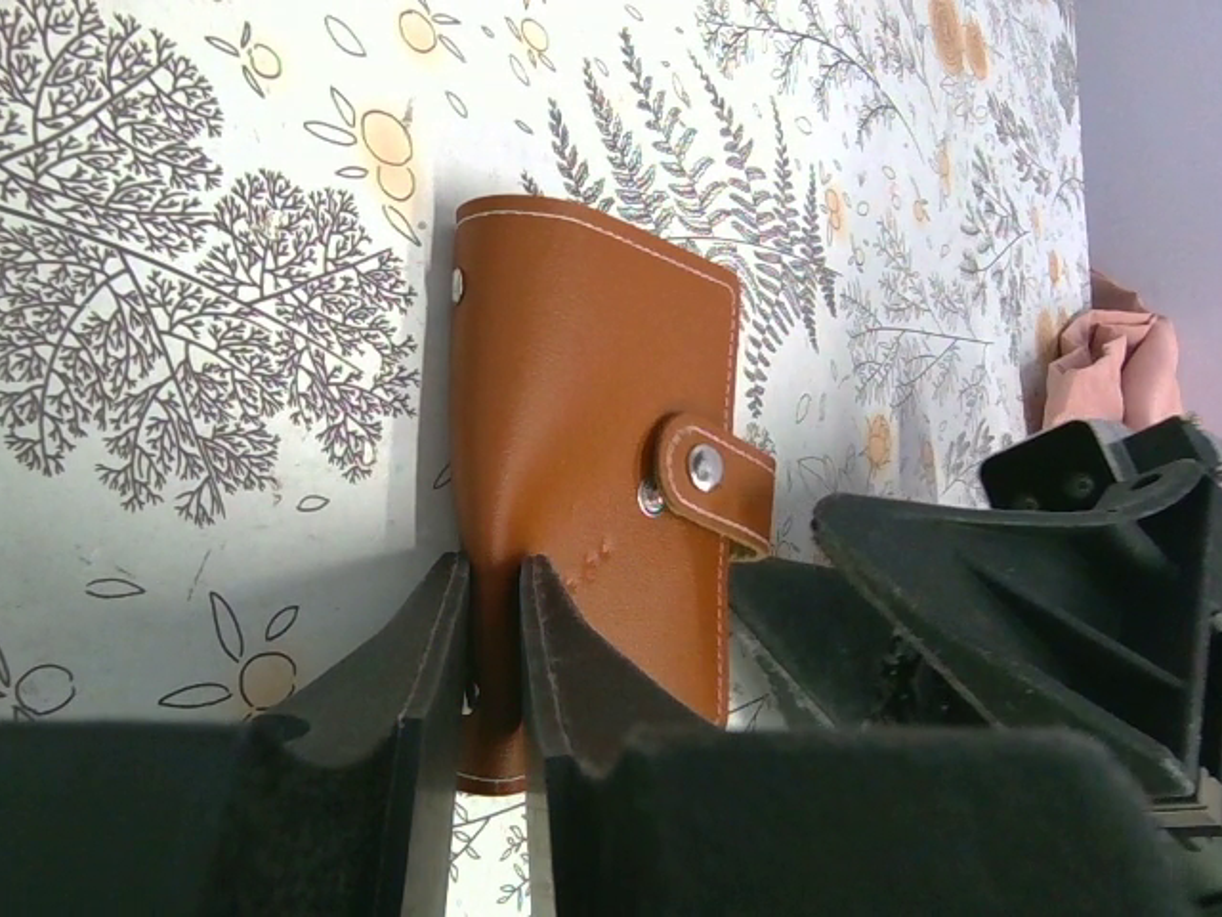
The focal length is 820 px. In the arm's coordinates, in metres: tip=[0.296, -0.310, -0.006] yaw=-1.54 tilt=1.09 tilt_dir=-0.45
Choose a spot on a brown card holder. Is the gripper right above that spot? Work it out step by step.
Brown card holder: pixel (610, 478)
Spot straight below the gripper: (462, 566)
Error right in the image ≈ 0.024 m
Error up in the image ≈ 0.017 m
Image right, in the arm's axes = (cos(yaw), sin(yaw)) = (cos(-1.54), sin(-1.54)) = (0.031, -1.000)
Image up, in the arm's axes = (-sin(yaw), cos(yaw)) = (1.000, 0.031)
Move = error right × image right + error up × image up = 0.024 × (0.031, -1.000) + 0.017 × (1.000, 0.031) = (0.018, -0.023) m
Goal = tip + move = (0.296, -0.310) + (0.018, -0.023) = (0.314, -0.333) m
Length of the move = √(0.018² + (-0.023)²) = 0.029 m
Lined up (within 0.02 m)? 0.029 ≥ 0.02, so no
